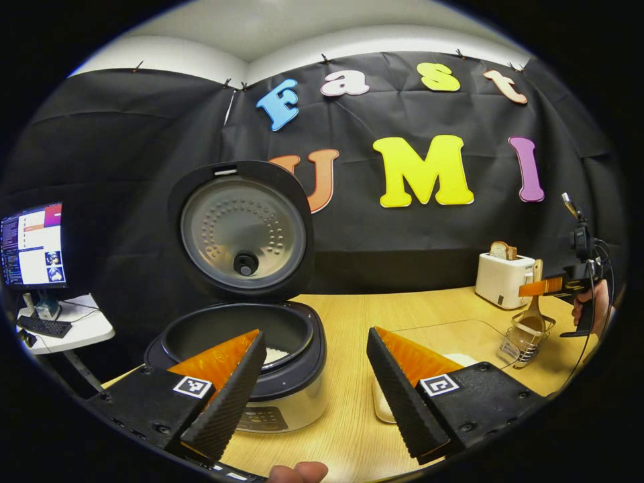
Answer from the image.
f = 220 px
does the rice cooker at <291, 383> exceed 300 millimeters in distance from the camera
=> no
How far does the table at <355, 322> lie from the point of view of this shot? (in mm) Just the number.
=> 534
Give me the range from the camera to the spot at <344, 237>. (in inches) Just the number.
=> 29.9
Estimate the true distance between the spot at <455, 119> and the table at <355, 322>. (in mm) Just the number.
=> 847
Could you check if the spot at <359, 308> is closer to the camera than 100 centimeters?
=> yes
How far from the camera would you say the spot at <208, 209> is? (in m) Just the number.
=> 0.283
